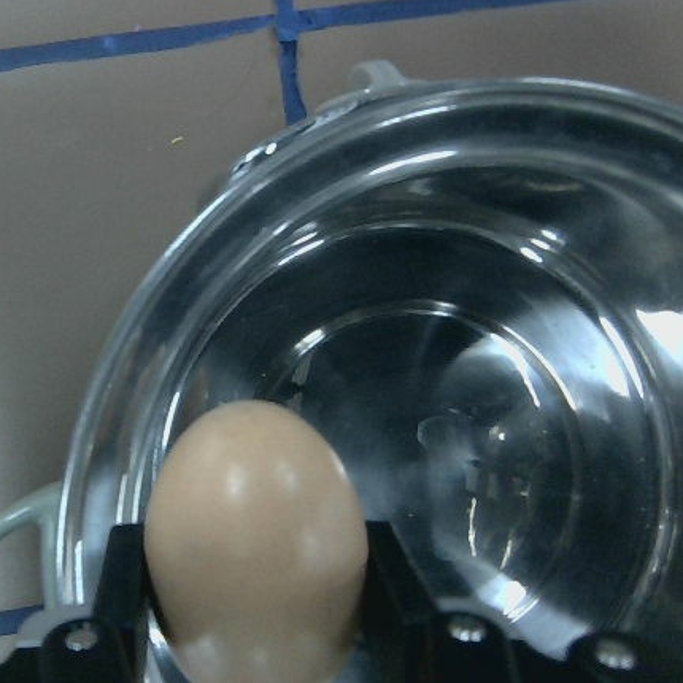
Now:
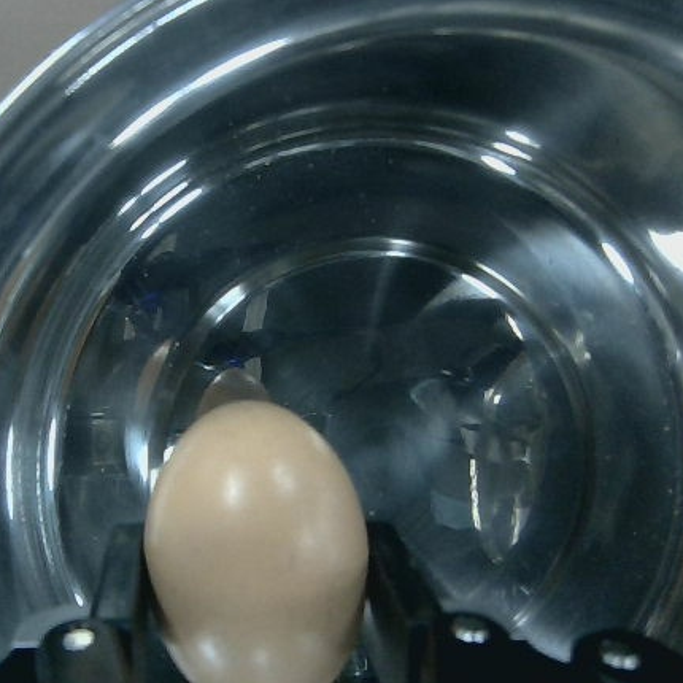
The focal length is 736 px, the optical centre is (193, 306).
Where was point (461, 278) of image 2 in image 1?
[489, 336]
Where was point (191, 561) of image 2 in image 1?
moved
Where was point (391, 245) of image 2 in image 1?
[436, 306]
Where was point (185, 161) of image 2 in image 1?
[293, 239]
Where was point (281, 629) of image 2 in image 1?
moved
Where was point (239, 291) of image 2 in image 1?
[317, 336]
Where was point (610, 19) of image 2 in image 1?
[613, 165]
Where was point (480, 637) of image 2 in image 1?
on the gripper
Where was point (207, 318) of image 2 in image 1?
[292, 356]
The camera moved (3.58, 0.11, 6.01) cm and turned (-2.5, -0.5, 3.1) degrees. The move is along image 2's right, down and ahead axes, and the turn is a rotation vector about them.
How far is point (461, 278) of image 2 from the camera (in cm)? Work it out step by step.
Same point in image 1: (489, 336)
Lens distortion: small
Without the rotation = (489, 336) rotated by (2.5, 0.5, -3.1) degrees = (497, 288)
Parallax in x = 497 - 461 = 36 px
Pixels from centre = 497 - 193 = 304 px
Depth = (focal length · move right - pixels from centre · move ahead) / parallax = (736 · 3.58 - 304 · 6.01) / 36 = (2634.88 - 1827.04) / 36 = 807.84 / 36 = 22.4 cm
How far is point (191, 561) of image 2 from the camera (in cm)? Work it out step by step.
Same point in image 1: it moved, so can't triangulate
Estimated depth ≈ 13.6 cm
